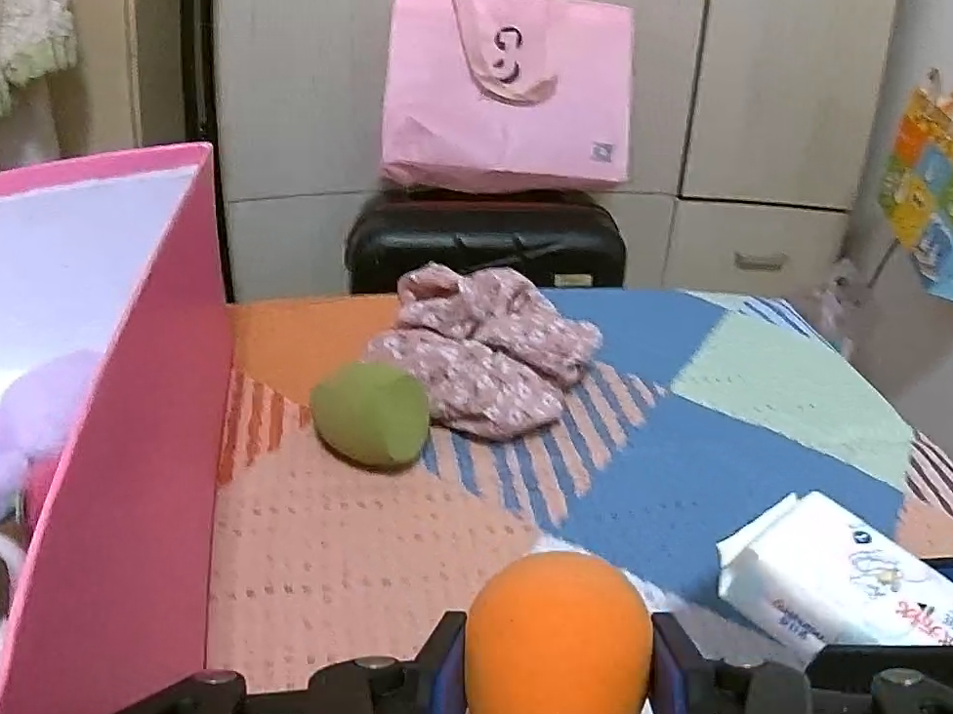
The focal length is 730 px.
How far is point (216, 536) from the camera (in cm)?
24.5
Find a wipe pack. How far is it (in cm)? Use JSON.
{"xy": [807, 573], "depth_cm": 17.7}
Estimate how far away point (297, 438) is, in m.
0.29
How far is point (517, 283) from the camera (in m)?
0.36
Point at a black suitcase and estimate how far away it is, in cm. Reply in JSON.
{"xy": [557, 238], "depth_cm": 88.2}
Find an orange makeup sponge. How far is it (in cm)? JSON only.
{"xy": [557, 656], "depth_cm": 12.3}
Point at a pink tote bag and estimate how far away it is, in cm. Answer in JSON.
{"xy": [508, 93], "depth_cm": 84.0}
